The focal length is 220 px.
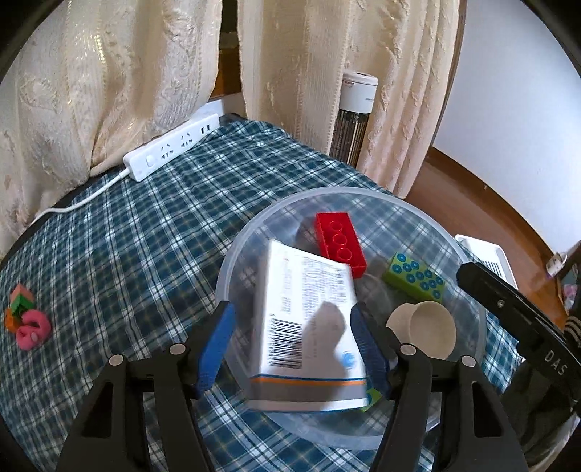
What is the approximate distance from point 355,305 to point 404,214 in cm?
15.6

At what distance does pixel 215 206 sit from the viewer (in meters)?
0.242

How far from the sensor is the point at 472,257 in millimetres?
213

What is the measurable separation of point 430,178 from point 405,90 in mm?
1289

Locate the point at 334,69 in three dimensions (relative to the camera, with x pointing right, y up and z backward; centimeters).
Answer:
(8.6, 34.8, -33.4)

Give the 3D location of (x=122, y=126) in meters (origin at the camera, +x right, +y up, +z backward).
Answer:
(-0.296, 0.209, -0.265)

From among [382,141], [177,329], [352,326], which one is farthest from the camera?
[382,141]

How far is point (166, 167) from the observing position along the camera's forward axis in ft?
0.982

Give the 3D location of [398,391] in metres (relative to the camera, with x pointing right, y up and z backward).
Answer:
(0.037, -0.050, -0.059)

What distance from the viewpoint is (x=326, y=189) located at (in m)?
0.217

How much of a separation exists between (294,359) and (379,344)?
0.136ft

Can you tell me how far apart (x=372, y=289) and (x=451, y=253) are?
0.317 feet

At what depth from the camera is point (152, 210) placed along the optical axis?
235 millimetres

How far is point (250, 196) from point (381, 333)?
0.690 ft

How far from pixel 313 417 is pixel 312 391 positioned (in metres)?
0.059

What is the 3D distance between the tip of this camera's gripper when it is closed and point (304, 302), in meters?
0.013

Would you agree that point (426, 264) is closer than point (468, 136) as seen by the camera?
Yes

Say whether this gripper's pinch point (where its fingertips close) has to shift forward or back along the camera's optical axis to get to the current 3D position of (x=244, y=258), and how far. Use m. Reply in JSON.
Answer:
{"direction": "forward", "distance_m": 0.041}

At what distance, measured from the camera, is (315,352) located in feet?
0.343

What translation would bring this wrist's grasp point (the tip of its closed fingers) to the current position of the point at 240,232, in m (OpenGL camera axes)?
(-0.041, 0.045, -0.047)

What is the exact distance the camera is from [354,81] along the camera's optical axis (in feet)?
1.297

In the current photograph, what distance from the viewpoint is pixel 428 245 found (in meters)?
0.218

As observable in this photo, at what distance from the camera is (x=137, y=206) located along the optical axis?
0.796 ft

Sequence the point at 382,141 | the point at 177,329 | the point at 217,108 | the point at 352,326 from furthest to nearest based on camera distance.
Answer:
the point at 382,141 → the point at 217,108 → the point at 177,329 → the point at 352,326

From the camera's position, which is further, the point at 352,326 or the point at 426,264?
the point at 426,264

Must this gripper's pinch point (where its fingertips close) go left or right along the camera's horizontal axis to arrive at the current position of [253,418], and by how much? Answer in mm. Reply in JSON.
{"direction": "left", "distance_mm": 26}

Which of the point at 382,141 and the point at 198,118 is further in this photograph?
the point at 382,141
